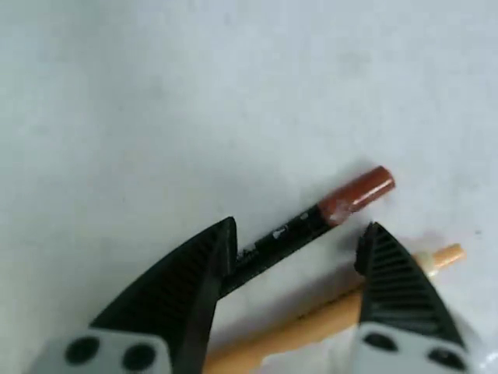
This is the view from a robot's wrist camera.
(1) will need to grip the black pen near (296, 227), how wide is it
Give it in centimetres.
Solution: 1.1 cm
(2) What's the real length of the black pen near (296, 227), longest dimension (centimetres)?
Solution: 7.6 cm
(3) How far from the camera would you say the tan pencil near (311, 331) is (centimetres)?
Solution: 13.7 cm
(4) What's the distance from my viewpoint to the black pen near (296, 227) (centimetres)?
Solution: 14.0 cm
